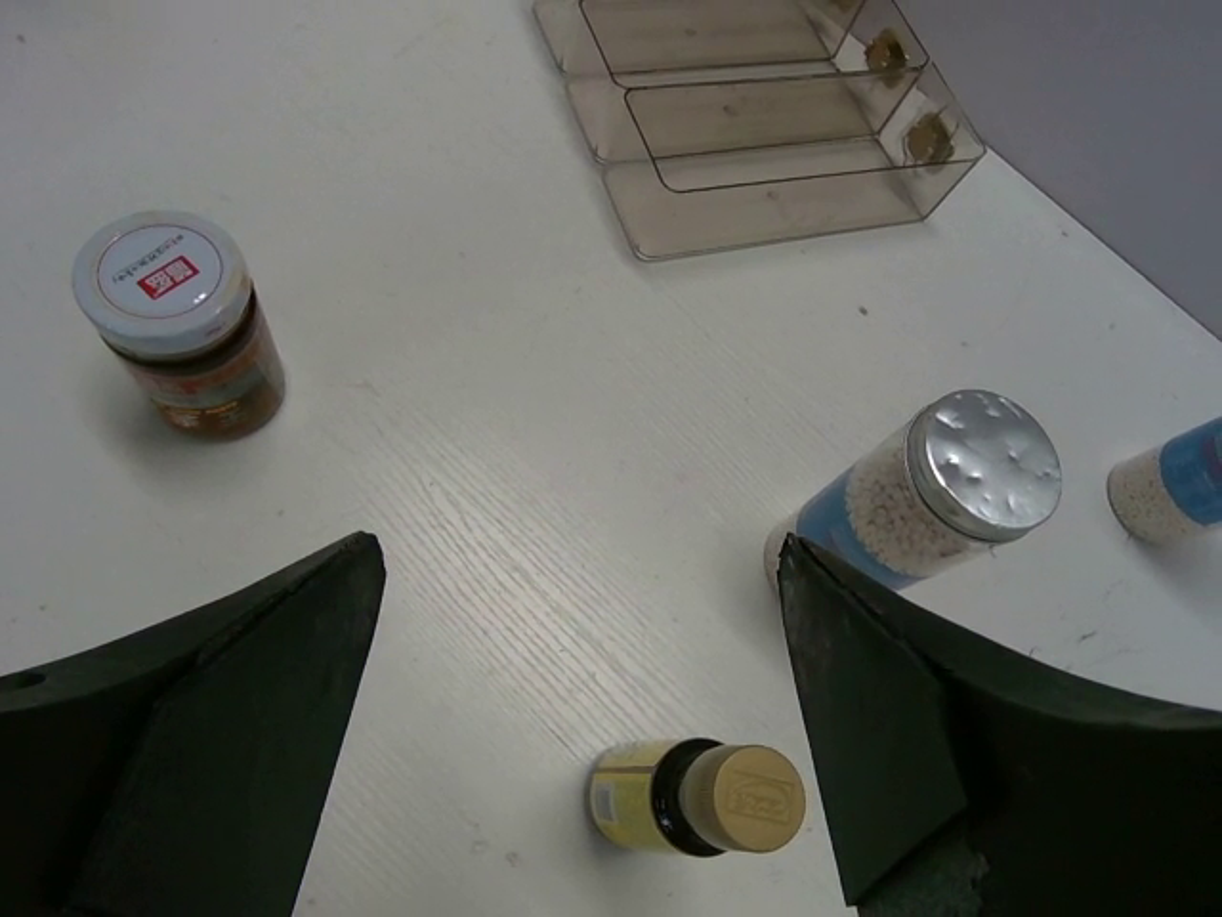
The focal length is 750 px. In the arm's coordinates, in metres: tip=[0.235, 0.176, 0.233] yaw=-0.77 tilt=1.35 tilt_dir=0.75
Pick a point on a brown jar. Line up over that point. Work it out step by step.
Brown jar: at (174, 323)
Going straight down, the gripper lands at: (496, 710)
Offset right in the picture ~ -0.140 m
Offset up in the picture ~ 0.124 m
Picture right, in the arm's axes = (cos(yaw), sin(yaw)) = (cos(-0.77), sin(-0.77)) = (0.718, -0.696)
Picture up, in the arm's axes = (-sin(yaw), cos(yaw)) = (0.696, 0.718)
Move = offset right * picture right + offset up * picture up = -0.140 * (0.718, -0.696) + 0.124 * (0.696, 0.718) = (-0.014, 0.186) m
New position = tip + move = (0.235, 0.176) + (-0.014, 0.186) = (0.221, 0.362) m
Distance to move = sqrt((-0.014)**2 + 0.186**2) = 0.187 m
Lined up already (within 0.02 m)? 0.187 >= 0.02, so no
